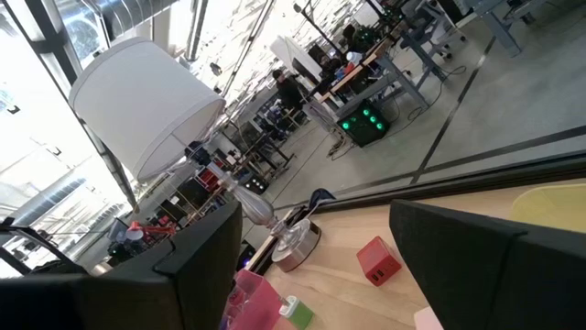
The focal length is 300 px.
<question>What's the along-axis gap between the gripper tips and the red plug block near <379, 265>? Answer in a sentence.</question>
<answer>Along the tool axis, the red plug block near <379, 265> sits beyond the tool tip by 22.5 cm.</answer>
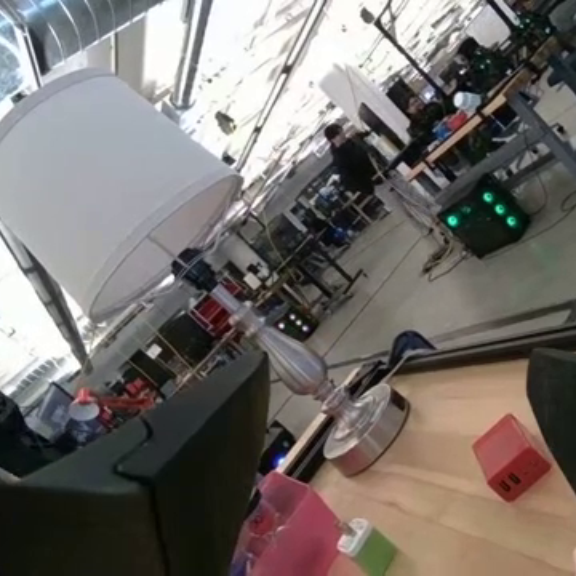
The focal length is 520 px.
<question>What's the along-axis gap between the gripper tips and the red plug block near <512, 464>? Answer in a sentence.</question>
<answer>Along the tool axis, the red plug block near <512, 464> sits beyond the tool tip by 22.5 cm.</answer>
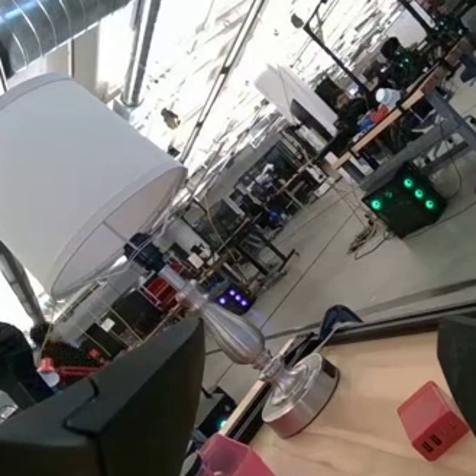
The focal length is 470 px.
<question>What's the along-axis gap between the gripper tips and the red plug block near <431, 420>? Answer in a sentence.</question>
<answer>Along the tool axis, the red plug block near <431, 420> sits beyond the tool tip by 22.4 cm.</answer>
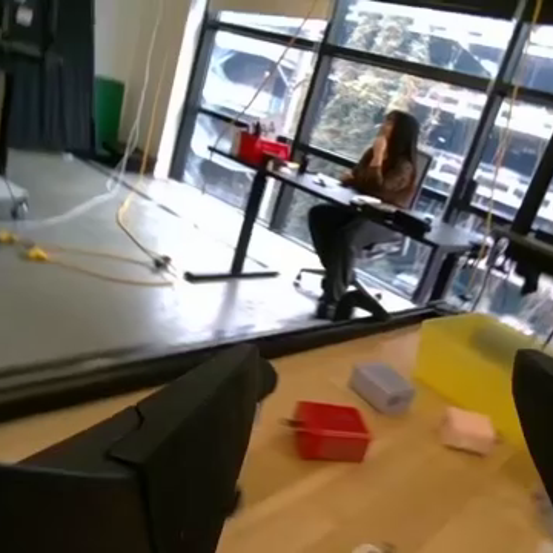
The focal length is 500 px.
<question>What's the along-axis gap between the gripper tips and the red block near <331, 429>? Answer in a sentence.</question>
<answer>Along the tool axis, the red block near <331, 429> sits beyond the tool tip by 24.1 cm.</answer>
